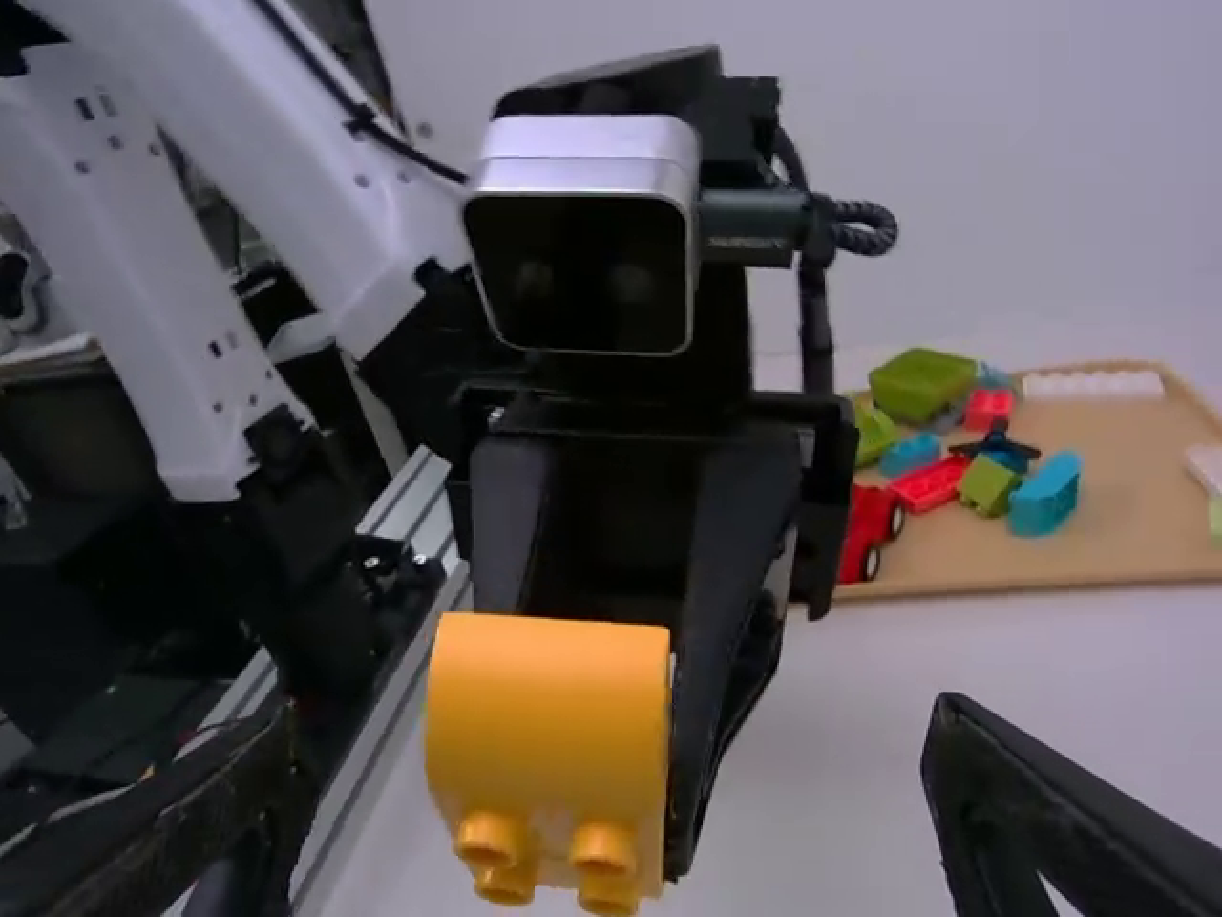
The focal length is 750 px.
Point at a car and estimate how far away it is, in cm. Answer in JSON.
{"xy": [875, 511], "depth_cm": 49.6}
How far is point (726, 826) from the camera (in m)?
0.37
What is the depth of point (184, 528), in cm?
37.7
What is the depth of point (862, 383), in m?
0.73
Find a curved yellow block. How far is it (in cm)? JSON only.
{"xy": [548, 711], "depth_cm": 9.5}
